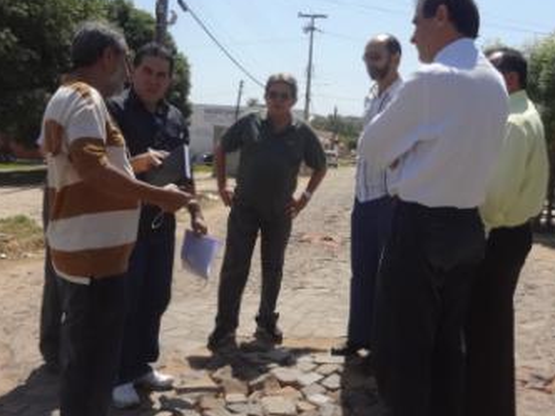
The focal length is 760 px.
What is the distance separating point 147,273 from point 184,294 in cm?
302

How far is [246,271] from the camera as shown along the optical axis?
5.02 m

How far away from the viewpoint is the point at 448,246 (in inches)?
107

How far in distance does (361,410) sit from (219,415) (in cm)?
76

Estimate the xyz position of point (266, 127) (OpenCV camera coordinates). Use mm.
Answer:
(-66, -514, 4983)

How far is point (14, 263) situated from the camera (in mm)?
9241

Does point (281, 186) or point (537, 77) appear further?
point (537, 77)

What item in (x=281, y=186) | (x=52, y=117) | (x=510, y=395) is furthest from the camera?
(x=281, y=186)

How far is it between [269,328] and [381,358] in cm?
242

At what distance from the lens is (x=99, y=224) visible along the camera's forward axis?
2.88 metres

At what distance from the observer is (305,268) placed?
877cm

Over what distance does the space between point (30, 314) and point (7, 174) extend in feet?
65.4

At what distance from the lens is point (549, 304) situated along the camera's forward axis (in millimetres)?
7093

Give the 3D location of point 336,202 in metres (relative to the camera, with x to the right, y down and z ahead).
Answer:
(1.50, -0.12, 19.20)

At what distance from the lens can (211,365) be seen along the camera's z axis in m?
4.75

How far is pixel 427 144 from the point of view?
270 cm

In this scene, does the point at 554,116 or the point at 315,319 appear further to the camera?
the point at 554,116

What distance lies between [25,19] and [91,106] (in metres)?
21.0

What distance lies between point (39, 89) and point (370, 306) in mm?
19880

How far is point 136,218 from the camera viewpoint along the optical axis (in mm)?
3053

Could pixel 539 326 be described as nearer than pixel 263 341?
No

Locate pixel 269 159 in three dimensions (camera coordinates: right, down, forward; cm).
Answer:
(-4, -30, 488)

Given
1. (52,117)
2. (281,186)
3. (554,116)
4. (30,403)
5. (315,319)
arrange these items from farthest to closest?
(554,116), (315,319), (281,186), (30,403), (52,117)
